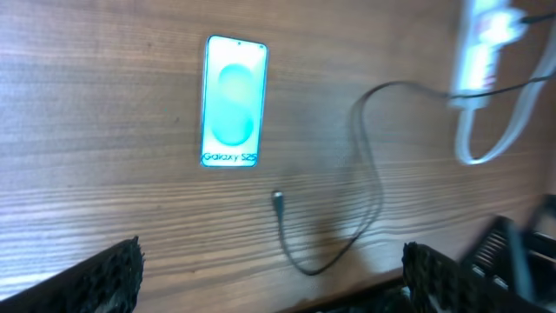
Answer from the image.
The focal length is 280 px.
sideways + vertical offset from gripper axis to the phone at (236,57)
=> Left: 4.7 cm / up: 3.3 cm.
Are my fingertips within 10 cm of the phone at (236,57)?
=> No.
